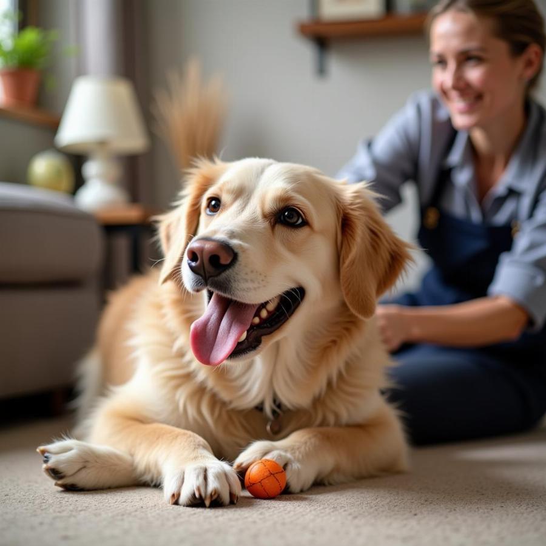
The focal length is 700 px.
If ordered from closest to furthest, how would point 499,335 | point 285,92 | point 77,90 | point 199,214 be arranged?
point 199,214 → point 499,335 → point 77,90 → point 285,92

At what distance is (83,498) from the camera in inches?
48.9

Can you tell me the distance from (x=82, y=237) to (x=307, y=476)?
1.34 m

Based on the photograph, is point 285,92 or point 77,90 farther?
point 285,92

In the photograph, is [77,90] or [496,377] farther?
[77,90]

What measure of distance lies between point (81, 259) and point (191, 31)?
2.44 meters

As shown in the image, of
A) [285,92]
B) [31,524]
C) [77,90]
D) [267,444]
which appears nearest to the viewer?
[31,524]

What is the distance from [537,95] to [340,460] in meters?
3.12

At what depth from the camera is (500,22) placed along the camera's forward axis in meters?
2.06

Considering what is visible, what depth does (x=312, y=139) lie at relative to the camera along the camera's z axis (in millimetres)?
4207

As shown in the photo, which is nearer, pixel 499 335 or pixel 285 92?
pixel 499 335

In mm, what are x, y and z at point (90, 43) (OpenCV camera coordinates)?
(-1044, -1308, 4012)

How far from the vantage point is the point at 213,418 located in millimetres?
1489

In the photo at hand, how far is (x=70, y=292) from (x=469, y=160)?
1.39 meters

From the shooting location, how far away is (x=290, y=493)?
1320 millimetres

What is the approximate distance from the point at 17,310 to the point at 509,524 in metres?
1.53

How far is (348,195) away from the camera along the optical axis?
159 centimetres

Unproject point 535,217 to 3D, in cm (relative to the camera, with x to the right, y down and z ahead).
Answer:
(78, -16, 208)

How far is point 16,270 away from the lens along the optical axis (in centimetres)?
207

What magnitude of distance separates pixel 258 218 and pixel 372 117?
288 centimetres

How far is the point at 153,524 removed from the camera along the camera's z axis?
1.06 meters

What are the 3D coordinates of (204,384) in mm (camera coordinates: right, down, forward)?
(-146, 239, 1507)

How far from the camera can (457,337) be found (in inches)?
81.2
